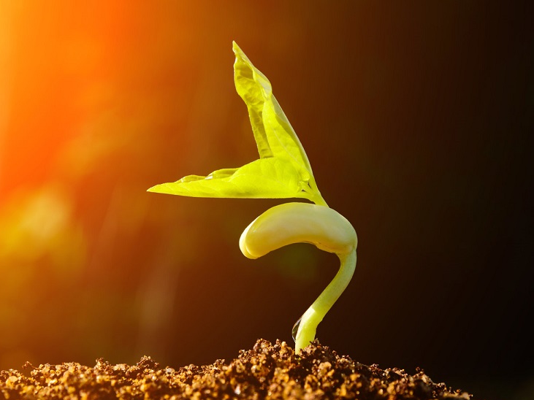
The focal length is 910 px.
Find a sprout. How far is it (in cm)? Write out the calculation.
Location: (277, 184)
Endpoints: (234, 41), (328, 309)
Apparent size = √((328 - 234)² + (309 - 41)²) = 284 px
Real size ≈ 4.3 cm
Depth = focal length · real size / apparent size = 910 · 4.3 / 284 = 13.8 cm
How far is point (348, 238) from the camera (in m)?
0.14
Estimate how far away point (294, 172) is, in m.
0.14
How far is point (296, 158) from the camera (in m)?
0.14
